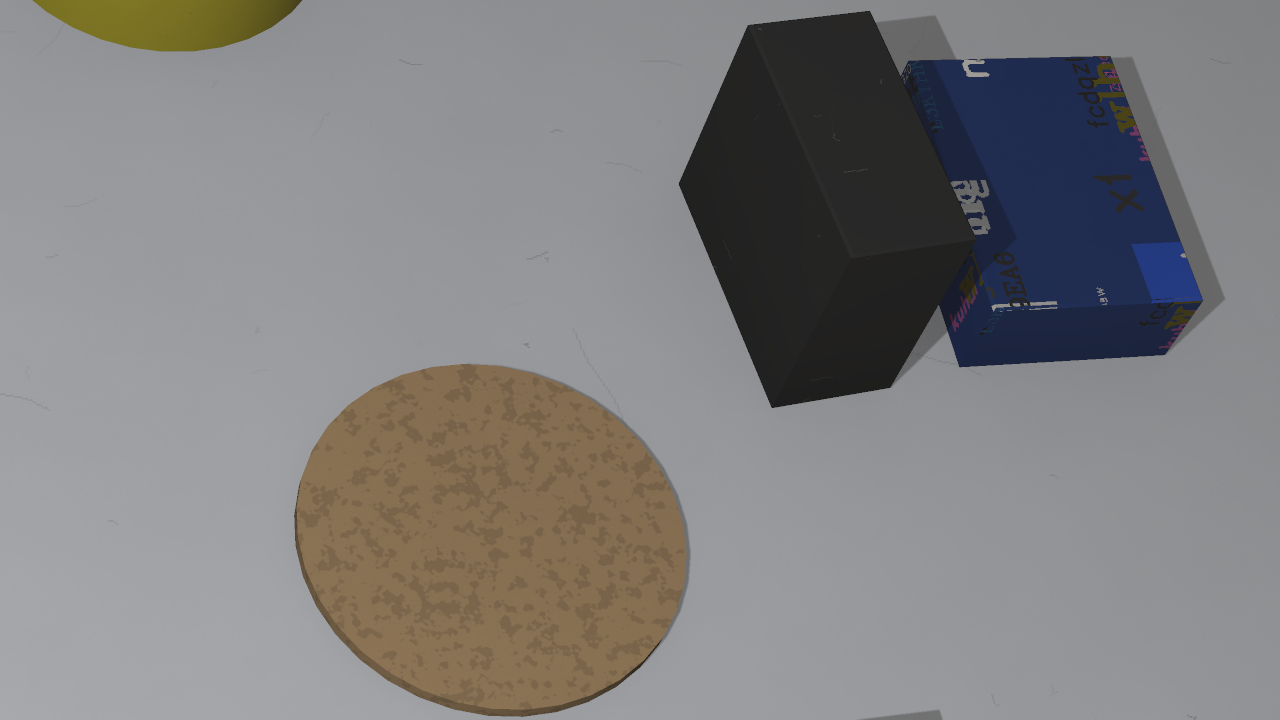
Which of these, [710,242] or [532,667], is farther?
[710,242]

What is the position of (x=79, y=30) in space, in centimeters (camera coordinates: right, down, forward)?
(-15.9, -9.3, 86.3)

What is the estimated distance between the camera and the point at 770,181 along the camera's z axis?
32.64 inches

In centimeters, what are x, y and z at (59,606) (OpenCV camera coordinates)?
(-14.5, 6.2, 76.2)

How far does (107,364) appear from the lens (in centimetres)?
80.5

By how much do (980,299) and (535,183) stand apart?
5.16 inches

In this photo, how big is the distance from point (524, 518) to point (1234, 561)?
207 mm

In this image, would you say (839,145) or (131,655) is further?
(839,145)

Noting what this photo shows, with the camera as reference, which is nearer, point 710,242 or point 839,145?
point 839,145

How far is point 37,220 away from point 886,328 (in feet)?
0.761

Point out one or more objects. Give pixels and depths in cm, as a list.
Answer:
- coaster [490,540]: 79.9 cm

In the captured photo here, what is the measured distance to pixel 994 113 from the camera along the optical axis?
0.892 metres

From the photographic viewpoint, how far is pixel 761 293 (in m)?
0.845

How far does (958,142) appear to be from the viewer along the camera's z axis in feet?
2.895

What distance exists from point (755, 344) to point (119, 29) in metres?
0.200

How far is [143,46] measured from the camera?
864 mm

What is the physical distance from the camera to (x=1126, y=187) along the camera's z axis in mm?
889

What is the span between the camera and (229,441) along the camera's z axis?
0.801 meters
